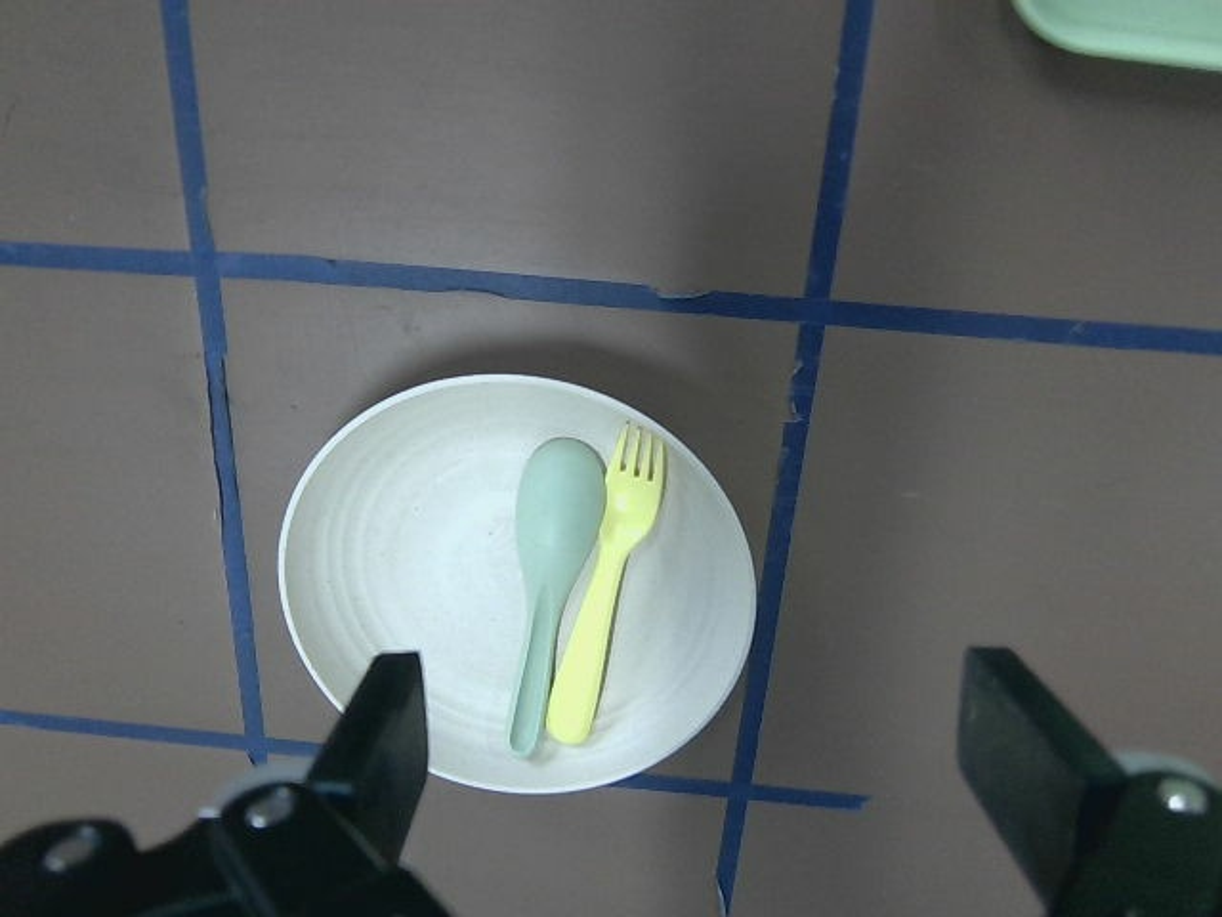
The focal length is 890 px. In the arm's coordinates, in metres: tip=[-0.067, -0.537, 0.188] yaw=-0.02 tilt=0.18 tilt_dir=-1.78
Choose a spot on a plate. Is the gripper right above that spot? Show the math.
Plate: pixel (396, 533)
Where the gripper would land: (682, 354)
Gap right in the image ~ -0.124 m
Gap up in the image ~ -0.078 m
Image right, in the arm's axes = (cos(yaw), sin(yaw)) = (cos(-0.02), sin(-0.02)) = (1.000, -0.020)
Image up, in the arm's axes = (-sin(yaw), cos(yaw)) = (0.020, 1.000)
Move = gap right * image right + gap up * image up = -0.124 * (1.000, -0.020) + (-0.078) * (0.020, 1.000) = (-0.126, -0.076) m
Target = tip + move = (-0.067, -0.537) + (-0.126, -0.076) = (-0.193, -0.613) m
Distance to move = sqrt((-0.126)**2 + (-0.076)**2) = 0.147 m
Lined up (within 0.02 m)? 0.147 >= 0.02, so no
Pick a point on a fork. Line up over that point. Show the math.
Fork: pixel (638, 463)
Where the gripper would land: (682, 354)
Gap right in the image ~ -0.019 m
Gap up in the image ~ -0.043 m
Image right, in the arm's axes = (cos(yaw), sin(yaw)) = (cos(-0.02), sin(-0.02)) = (1.000, -0.020)
Image up, in the arm's axes = (-sin(yaw), cos(yaw)) = (0.020, 1.000)
Move = gap right * image right + gap up * image up = -0.019 * (1.000, -0.020) + (-0.043) * (0.020, 1.000) = (-0.020, -0.043) m
Target = tip + move = (-0.067, -0.537) + (-0.020, -0.043) = (-0.087, -0.580) m
Distance to move = sqrt((-0.020)**2 + (-0.043)**2) = 0.047 m
Already lined up (within 0.02 m)? 0.047 >= 0.02, so no
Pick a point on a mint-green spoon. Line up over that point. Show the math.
Mint-green spoon: pixel (562, 491)
Where the gripper would land: (682, 354)
Gap right in the image ~ -0.050 m
Gap up in the image ~ -0.052 m
Image right, in the arm's axes = (cos(yaw), sin(yaw)) = (cos(-0.02), sin(-0.02)) = (1.000, -0.020)
Image up, in the arm's axes = (-sin(yaw), cos(yaw)) = (0.020, 1.000)
Move = gap right * image right + gap up * image up = -0.050 * (1.000, -0.020) + (-0.052) * (0.020, 1.000) = (-0.051, -0.051) m
Target = tip + move = (-0.067, -0.537) + (-0.051, -0.051) = (-0.118, -0.588) m
Distance to move = sqrt((-0.051)**2 + (-0.051)**2) = 0.072 m
Already lined up (within 0.02 m)? 0.072 >= 0.02, so no
